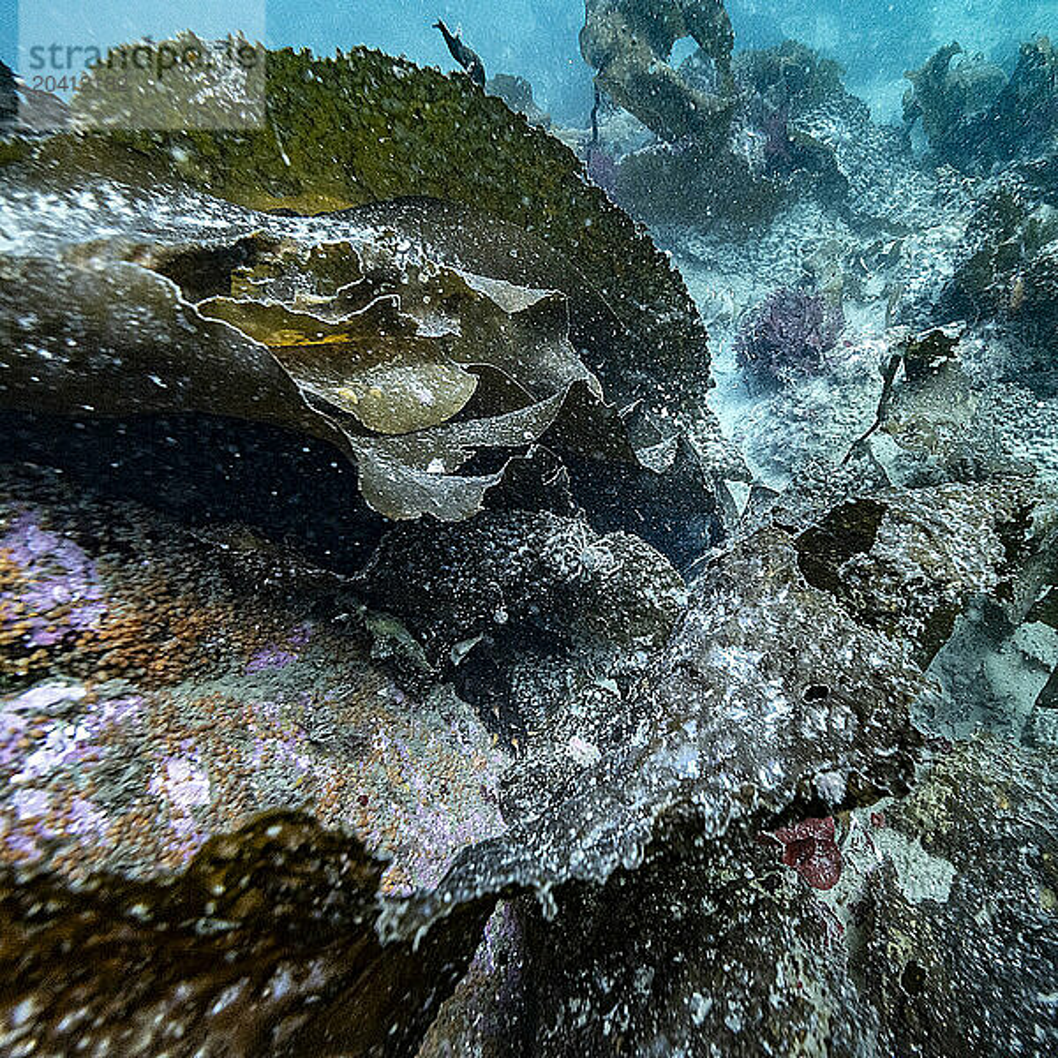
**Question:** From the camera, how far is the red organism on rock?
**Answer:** Somewhere near 49.5 cm.

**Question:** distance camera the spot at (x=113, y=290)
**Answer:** Around 40.0 cm.

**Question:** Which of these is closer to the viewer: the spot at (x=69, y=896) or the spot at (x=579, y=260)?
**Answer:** It's the spot at (x=69, y=896).

